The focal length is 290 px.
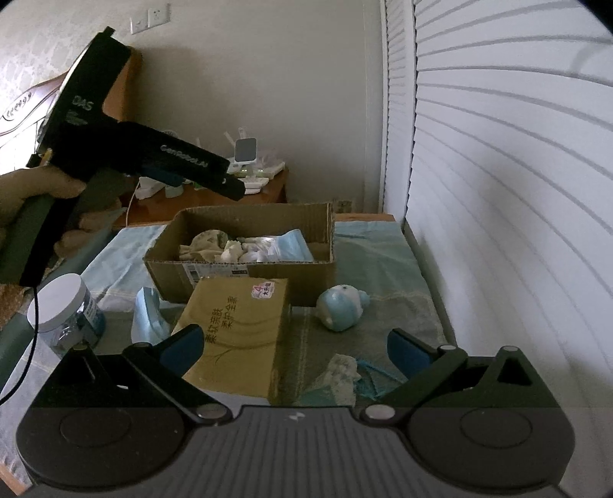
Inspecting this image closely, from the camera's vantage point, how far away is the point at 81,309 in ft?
0.859

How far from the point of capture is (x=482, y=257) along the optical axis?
9.05 inches

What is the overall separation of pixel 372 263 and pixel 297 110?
0.709 metres

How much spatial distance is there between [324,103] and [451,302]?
79.3cm

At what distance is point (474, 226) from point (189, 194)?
77.7cm

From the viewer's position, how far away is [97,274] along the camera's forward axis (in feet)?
1.325

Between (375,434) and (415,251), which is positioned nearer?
(375,434)

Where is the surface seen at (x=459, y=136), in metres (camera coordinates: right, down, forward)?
(0.173, -0.141, 0.258)

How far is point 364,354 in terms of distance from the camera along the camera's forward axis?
10.14 inches

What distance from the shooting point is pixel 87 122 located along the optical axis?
0.374 feet

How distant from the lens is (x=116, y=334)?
0.977 ft

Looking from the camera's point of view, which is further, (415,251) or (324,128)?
(324,128)

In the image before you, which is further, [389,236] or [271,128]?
[271,128]

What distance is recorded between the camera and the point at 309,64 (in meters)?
0.759

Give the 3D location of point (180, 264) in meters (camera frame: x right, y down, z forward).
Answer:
(-0.135, 0.000, 0.297)

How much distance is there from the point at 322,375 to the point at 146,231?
1.496ft

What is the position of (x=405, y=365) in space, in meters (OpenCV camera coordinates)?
(0.043, 0.042, 0.108)

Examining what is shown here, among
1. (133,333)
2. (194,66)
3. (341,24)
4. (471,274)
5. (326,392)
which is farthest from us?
(194,66)

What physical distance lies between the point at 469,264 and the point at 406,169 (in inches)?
10.78

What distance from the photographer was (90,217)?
15.4cm

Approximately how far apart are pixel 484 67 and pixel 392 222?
318 mm

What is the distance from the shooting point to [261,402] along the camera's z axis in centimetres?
17.9

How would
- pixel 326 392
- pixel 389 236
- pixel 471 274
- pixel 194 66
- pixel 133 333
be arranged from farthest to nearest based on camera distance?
pixel 194 66
pixel 389 236
pixel 133 333
pixel 471 274
pixel 326 392
